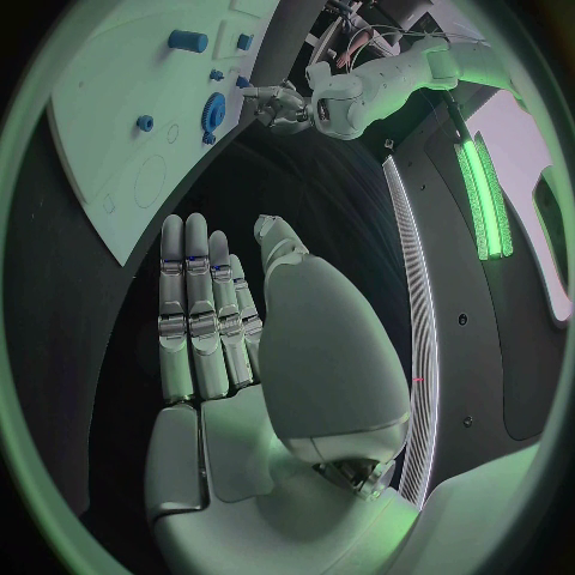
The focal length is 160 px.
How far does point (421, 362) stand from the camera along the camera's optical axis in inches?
38.61

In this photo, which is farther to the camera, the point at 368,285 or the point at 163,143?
the point at 368,285

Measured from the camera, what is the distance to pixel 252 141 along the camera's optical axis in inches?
31.37

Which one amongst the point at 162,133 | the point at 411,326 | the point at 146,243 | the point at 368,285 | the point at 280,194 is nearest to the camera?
the point at 162,133

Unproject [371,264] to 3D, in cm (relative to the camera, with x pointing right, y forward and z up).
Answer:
(61.8, 102.6, 13.1)

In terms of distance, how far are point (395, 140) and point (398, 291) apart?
2.986 m

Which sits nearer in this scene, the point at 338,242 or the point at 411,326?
the point at 338,242

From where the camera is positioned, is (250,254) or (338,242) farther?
(338,242)

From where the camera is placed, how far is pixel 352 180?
1.354 m

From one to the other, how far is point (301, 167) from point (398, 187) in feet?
6.890

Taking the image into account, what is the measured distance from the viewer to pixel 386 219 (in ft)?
4.985

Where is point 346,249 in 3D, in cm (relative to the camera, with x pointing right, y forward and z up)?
(37.5, 90.5, 18.0)

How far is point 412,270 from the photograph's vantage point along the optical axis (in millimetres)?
1331

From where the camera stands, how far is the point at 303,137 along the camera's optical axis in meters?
1.169

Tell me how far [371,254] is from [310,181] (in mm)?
601

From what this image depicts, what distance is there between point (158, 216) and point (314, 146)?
4.633 feet

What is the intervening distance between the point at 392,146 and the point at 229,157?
353.7 cm

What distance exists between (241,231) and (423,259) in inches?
67.93

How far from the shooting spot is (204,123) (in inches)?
7.84

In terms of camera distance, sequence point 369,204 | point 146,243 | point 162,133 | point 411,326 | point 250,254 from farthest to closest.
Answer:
point 369,204, point 411,326, point 250,254, point 146,243, point 162,133

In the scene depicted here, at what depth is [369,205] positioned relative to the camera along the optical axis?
136.9 cm

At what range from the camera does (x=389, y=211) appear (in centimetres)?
171.8

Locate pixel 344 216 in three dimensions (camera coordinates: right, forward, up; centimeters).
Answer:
(41.7, 102.0, 39.2)
